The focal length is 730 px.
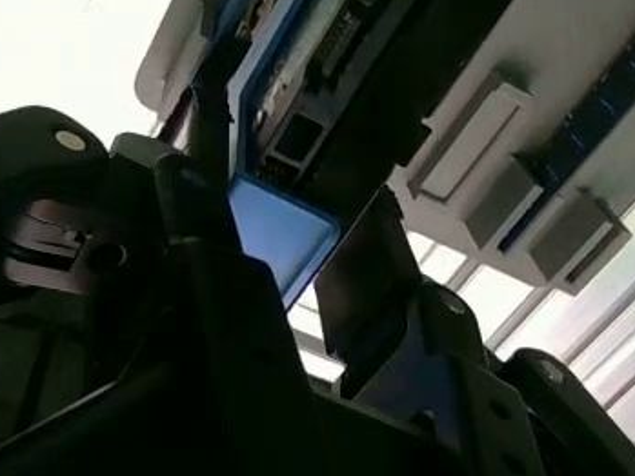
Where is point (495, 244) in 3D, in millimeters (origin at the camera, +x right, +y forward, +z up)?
(69, 294, -2)

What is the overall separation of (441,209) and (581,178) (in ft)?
0.190

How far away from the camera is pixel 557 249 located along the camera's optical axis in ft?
1.022

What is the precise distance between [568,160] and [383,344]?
0.593 ft

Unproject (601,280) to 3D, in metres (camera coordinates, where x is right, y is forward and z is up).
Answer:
(0.130, 0.352, -0.020)

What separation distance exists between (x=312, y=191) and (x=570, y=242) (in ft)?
0.680

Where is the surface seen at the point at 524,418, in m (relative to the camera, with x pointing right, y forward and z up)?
(0.027, 0.099, -0.024)

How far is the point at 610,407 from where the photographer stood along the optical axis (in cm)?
39.8

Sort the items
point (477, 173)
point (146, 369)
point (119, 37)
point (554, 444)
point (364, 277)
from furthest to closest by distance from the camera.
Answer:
point (477, 173)
point (119, 37)
point (364, 277)
point (554, 444)
point (146, 369)

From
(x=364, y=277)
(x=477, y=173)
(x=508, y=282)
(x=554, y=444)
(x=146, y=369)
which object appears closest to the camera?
(x=146, y=369)

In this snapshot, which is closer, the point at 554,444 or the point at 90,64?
the point at 554,444

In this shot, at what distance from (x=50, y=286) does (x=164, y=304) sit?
0.073 feet

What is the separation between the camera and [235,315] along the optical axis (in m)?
0.084

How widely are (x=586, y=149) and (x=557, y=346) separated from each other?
130mm

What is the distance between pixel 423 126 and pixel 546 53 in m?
0.173

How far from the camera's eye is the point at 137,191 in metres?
0.108

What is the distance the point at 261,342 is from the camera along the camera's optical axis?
8.3 centimetres

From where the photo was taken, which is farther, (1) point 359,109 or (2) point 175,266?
(1) point 359,109

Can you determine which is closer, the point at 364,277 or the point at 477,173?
the point at 364,277

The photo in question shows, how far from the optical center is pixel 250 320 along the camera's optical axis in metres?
0.085

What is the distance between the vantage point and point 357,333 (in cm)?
13.5

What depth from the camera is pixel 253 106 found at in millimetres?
131

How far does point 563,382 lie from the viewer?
4.73 inches
